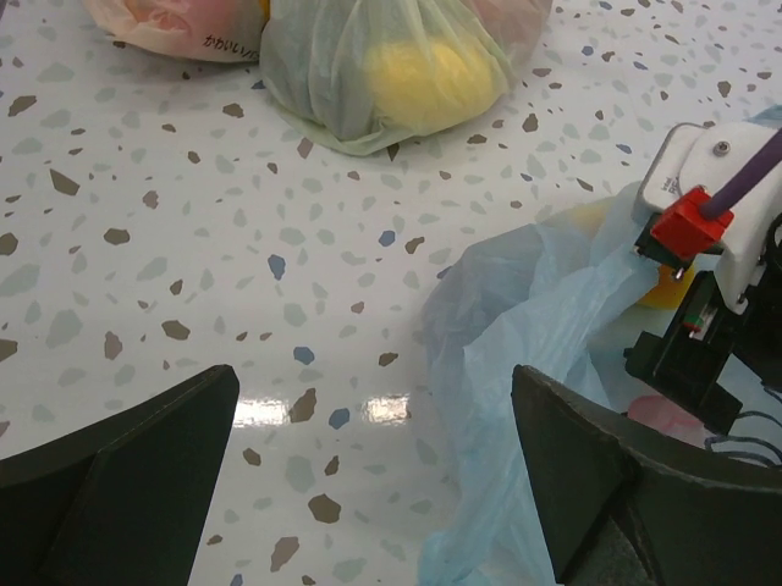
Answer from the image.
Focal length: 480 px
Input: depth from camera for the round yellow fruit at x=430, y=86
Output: approx. 34.1 centimeters
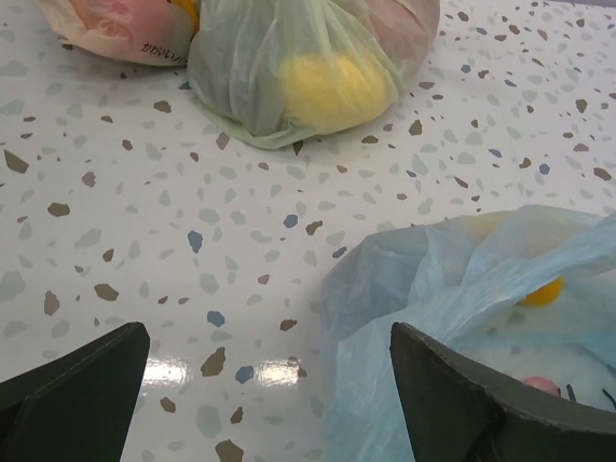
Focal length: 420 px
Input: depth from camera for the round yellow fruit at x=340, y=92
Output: approx. 35.7 centimeters
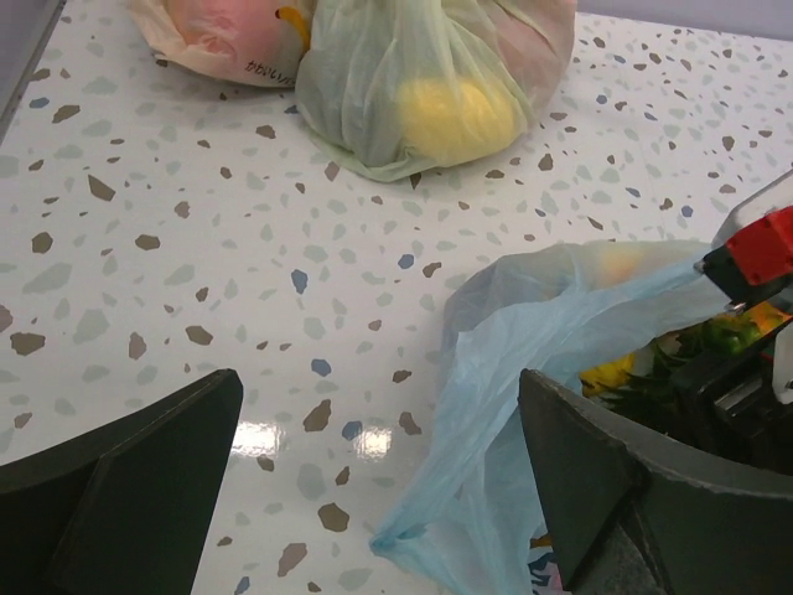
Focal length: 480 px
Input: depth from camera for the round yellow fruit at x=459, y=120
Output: approx. 37.1 centimeters
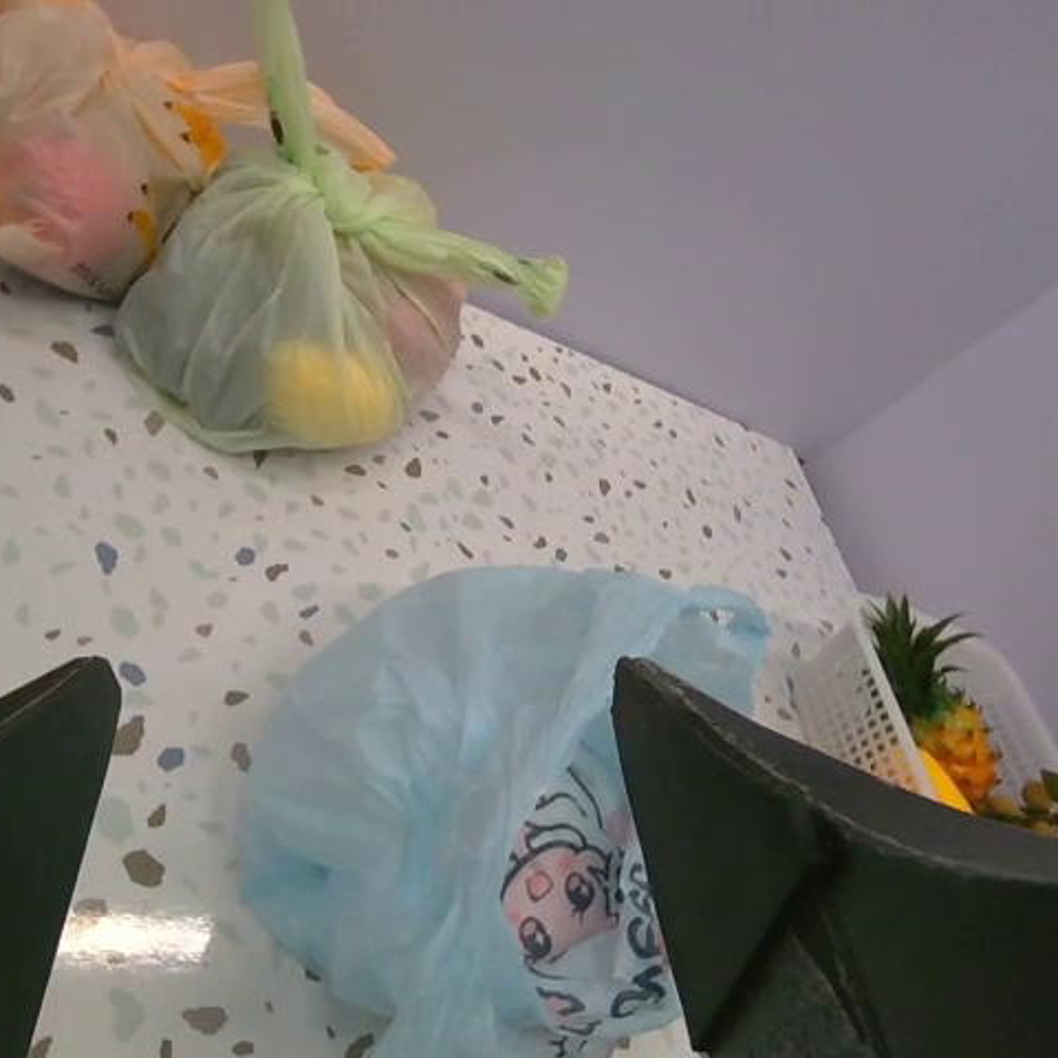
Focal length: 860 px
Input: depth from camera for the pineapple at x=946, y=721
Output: approx. 70.8 centimeters
